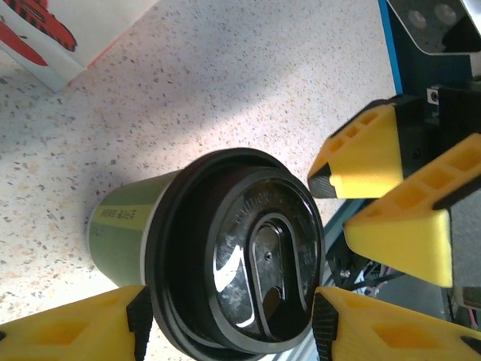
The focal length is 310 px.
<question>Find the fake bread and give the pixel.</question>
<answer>I can't tell, because I don't see any fake bread.</answer>
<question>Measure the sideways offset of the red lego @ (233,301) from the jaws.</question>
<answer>I don't see the red lego anywhere in the frame.</answer>
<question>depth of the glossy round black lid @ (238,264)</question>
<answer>~4.3in</answer>
